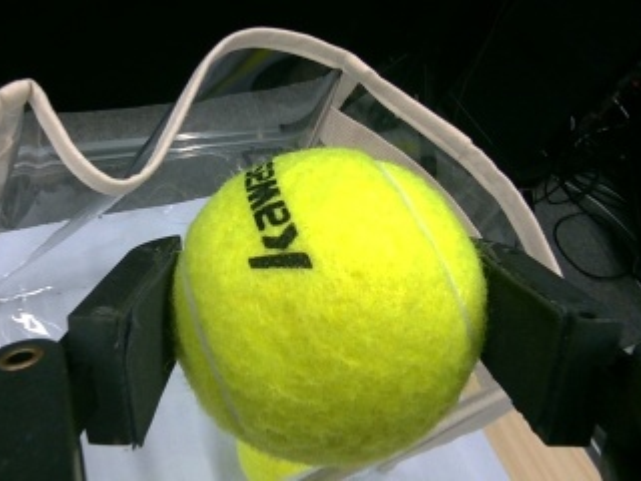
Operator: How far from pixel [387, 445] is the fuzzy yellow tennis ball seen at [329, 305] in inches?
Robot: About 1.1 inches.
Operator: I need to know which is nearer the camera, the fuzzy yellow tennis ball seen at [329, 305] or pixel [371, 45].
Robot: The fuzzy yellow tennis ball seen at [329, 305] is in front.
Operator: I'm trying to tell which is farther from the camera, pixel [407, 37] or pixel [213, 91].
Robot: Pixel [407, 37] sits farther back.
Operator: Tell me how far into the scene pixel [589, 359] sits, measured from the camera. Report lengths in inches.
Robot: Depth: 2.8 inches.
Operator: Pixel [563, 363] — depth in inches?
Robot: Looks like 2.9 inches.
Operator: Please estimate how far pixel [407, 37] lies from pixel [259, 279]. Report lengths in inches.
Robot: ~54.9 inches
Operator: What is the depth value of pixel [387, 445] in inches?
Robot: 3.0 inches from the camera.
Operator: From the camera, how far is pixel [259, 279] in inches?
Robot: 2.8 inches from the camera.
